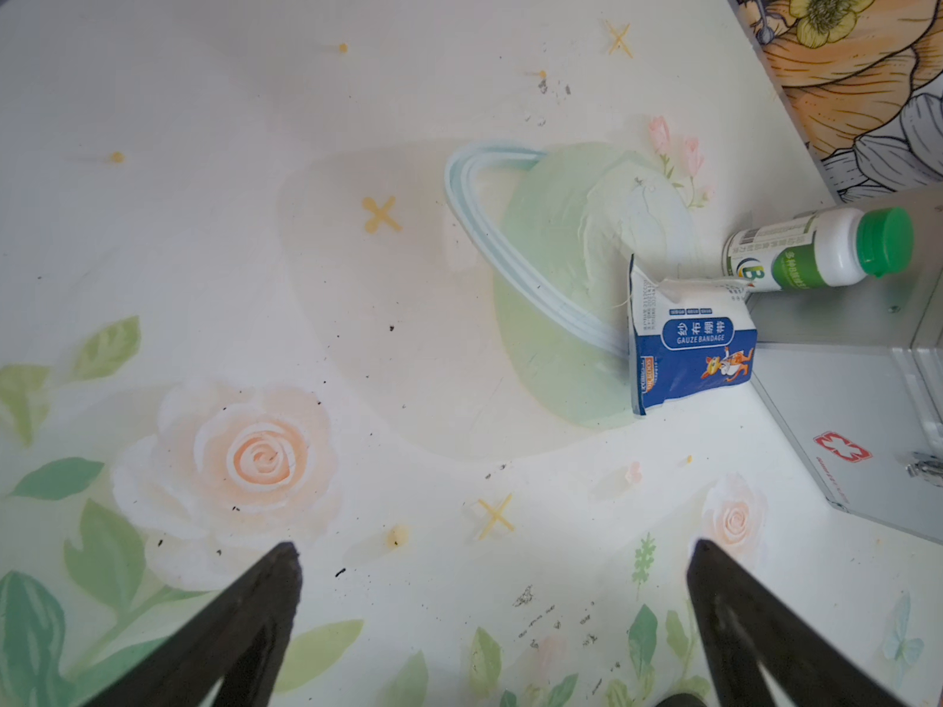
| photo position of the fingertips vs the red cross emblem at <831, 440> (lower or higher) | lower |
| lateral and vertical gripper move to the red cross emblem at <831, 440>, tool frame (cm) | right 29.3, then down 14.1 |
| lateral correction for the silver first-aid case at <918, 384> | right |
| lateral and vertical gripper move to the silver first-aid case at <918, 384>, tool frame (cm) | right 26.8, then down 4.9 |
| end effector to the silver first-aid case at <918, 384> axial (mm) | 152 |
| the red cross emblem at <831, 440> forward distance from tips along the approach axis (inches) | 8.3 |
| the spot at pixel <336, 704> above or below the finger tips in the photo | below |
